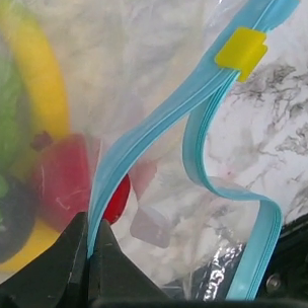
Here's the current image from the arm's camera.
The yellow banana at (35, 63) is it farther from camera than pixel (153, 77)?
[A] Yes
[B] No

B

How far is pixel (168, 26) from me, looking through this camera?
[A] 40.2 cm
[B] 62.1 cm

A

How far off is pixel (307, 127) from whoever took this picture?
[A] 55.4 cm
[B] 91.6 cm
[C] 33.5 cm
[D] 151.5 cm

A

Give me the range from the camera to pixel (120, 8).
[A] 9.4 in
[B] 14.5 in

B

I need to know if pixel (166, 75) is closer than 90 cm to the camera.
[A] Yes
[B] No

A

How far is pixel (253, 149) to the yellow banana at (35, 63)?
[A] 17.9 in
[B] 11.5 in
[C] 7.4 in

B

